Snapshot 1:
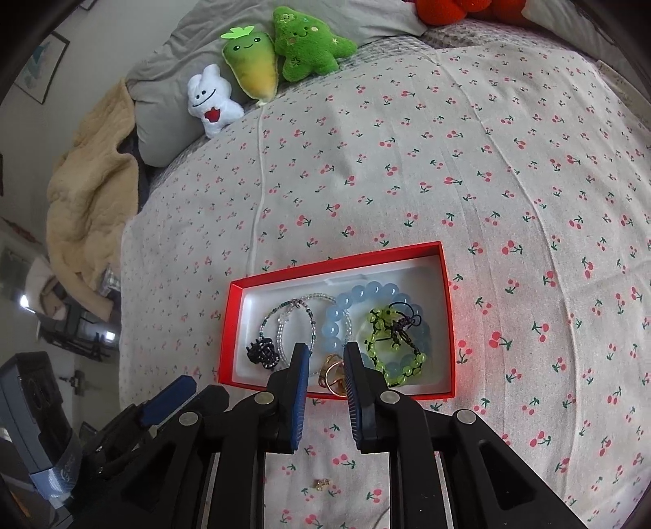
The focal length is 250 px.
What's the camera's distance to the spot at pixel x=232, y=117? roughly 440 millimetres
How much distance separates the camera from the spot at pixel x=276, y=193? roughly 303 millimetres
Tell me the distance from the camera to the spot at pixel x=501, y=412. roughly 127 millimetres
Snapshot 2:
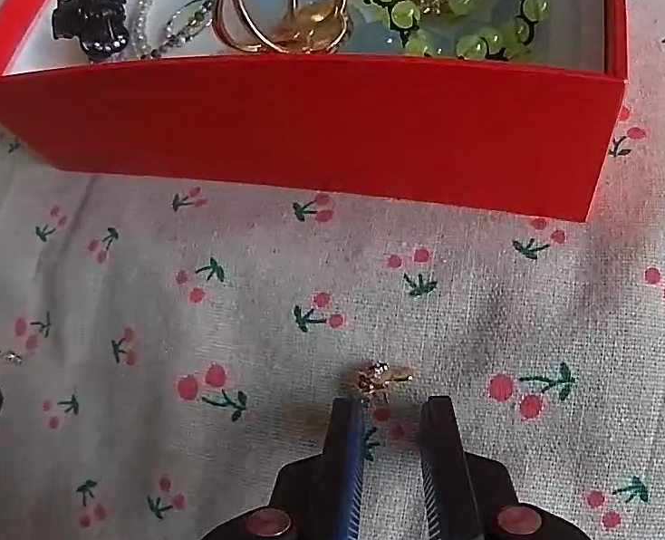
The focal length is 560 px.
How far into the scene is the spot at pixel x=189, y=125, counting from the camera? roughly 129 millimetres
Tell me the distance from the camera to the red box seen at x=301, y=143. roughly 126 millimetres
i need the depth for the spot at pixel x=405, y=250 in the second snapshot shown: roughly 135 millimetres
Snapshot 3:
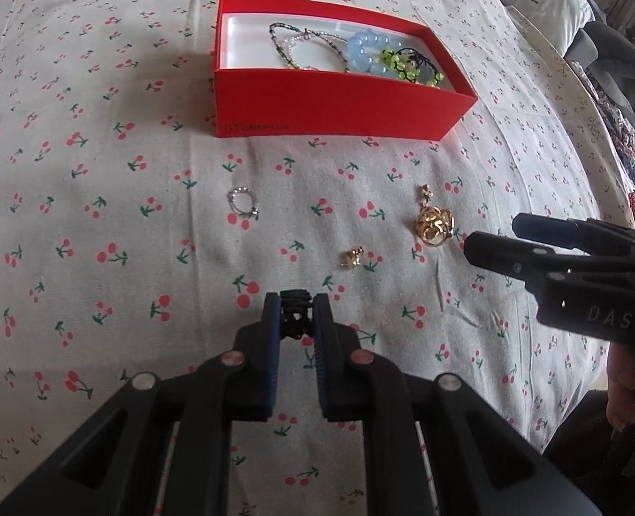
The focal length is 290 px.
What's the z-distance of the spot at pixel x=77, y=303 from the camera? roughly 113 millimetres
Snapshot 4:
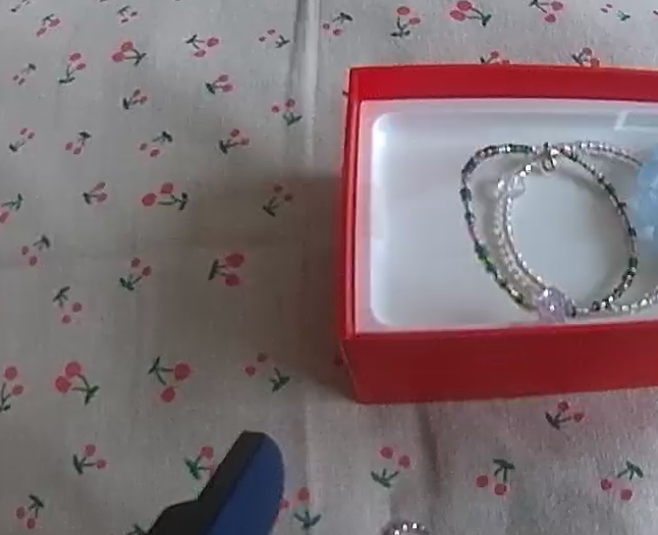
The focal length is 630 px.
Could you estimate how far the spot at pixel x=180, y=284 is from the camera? roughly 215 millimetres
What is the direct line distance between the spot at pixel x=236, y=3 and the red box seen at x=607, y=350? roughly 227 millimetres
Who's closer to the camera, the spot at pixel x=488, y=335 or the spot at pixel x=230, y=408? the spot at pixel x=488, y=335
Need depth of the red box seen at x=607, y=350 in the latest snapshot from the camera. roughly 153 millimetres
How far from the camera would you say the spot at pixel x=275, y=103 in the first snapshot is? roughly 335 millimetres
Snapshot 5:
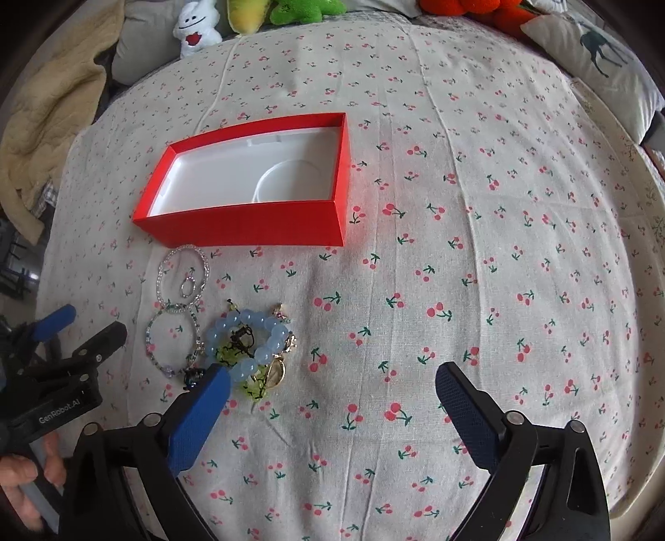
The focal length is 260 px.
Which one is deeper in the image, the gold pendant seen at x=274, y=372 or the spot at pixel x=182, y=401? the gold pendant seen at x=274, y=372
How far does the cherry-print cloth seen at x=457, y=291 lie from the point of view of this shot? roughly 169 millimetres
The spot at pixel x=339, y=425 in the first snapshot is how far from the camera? roughly 180 millimetres
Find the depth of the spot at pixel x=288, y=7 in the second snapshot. roughly 116 millimetres
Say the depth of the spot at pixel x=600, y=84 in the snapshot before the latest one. roughly 186 millimetres
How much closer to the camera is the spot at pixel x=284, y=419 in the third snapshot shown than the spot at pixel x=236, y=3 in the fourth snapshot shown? 151 millimetres
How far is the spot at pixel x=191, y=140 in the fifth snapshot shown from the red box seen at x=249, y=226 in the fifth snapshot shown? roughly 124 millimetres
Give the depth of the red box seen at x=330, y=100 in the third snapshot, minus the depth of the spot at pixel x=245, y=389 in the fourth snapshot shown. -48 millimetres
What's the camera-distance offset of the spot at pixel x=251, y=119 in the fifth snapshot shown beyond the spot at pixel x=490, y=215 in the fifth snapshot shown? roughly 53 millimetres
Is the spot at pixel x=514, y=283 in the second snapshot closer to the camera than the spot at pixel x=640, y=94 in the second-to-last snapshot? yep
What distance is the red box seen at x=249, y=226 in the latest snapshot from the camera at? roughly 169 millimetres
